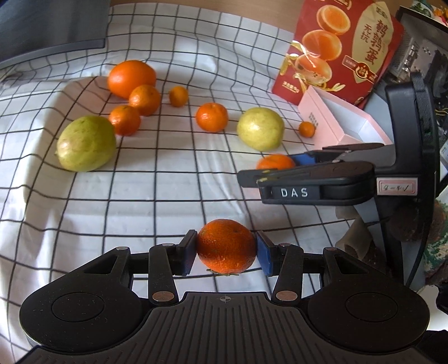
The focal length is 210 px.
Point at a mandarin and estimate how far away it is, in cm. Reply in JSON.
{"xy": [226, 245], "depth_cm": 12.5}
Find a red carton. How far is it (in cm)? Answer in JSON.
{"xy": [341, 50], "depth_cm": 33.3}
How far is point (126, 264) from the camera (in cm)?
7.8
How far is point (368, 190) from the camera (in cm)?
11.5
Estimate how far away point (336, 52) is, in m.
0.339
